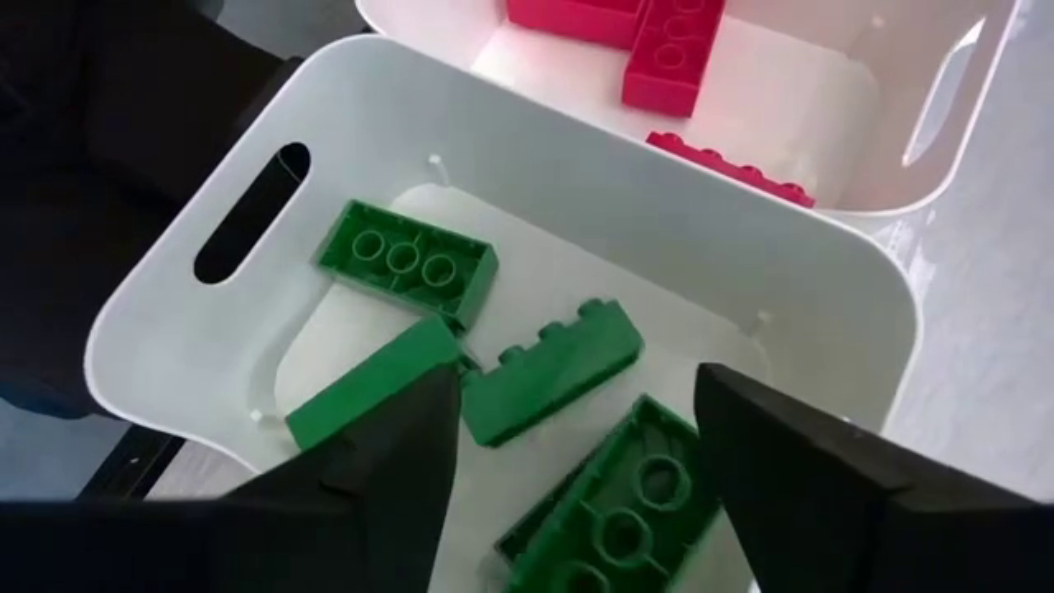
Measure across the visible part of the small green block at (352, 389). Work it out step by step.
Actual size ≈ 6.5 cm
Endpoints: (287, 421), (455, 340)
Size in the image = √((455 - 287)² + (421 - 340)²) = 187 px
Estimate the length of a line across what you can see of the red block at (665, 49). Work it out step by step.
Actual size ≈ 3.2 cm
Endpoints: (636, 40), (707, 62)
Size in the image = √((707 - 636)² + (62 - 40)²) = 74 px
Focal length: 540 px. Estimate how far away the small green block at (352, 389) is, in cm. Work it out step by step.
Distance = focal length · actual size / size in the image = 540 · 6.5 / 187 = 18.8 cm
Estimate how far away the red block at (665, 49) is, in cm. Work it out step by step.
Distance = focal length · actual size / size in the image = 540 · 3.2 / 74 = 23.4 cm
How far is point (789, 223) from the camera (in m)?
0.14
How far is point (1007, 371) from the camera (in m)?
0.20
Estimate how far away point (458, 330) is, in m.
0.21
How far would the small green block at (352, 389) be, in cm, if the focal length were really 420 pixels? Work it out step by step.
Distance = focal length · actual size / size in the image = 420 · 6.5 / 187 = 14.6 cm
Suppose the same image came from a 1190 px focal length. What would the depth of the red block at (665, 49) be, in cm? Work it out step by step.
Distance = focal length · actual size / size in the image = 1190 · 3.2 / 74 = 51.5 cm
